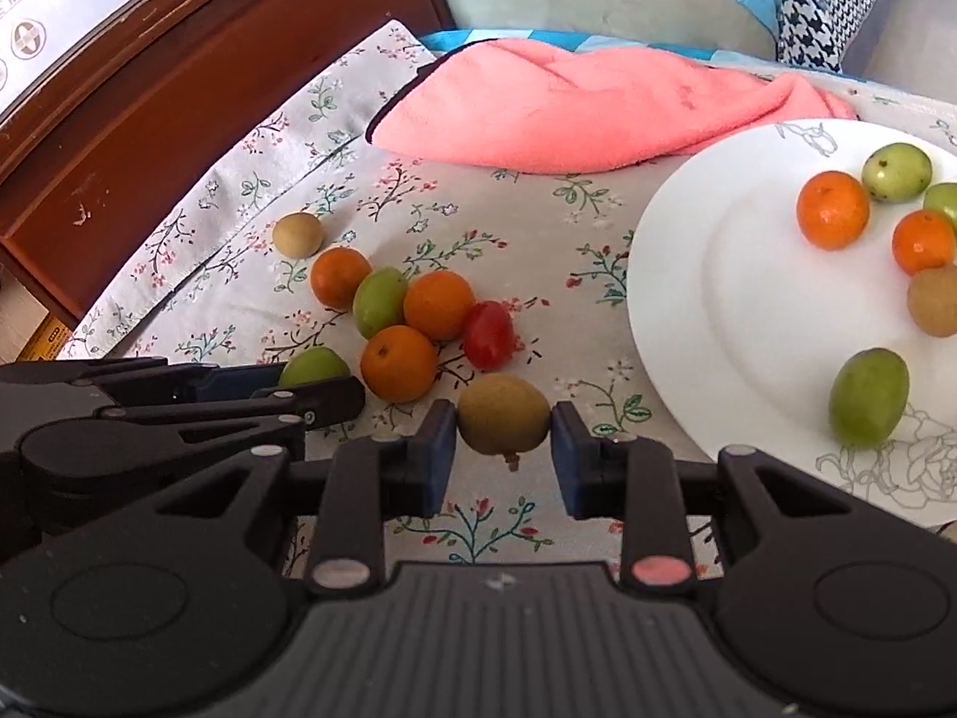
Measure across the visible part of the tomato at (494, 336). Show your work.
Actual size: about 2.1 cm
Edges: (463, 336), (515, 336)
Size in pixels = 515 - 463 = 52 px
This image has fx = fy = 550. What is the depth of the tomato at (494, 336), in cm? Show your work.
Distance = focal length * actual size / size in pixels = 550 * 2.1 / 52 = 22.2 cm
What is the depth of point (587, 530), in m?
0.167
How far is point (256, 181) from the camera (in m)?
0.376
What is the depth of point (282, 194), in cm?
37.7
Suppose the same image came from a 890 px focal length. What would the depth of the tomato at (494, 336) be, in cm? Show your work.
Distance = focal length * actual size / size in pixels = 890 * 2.1 / 52 = 35.9 cm
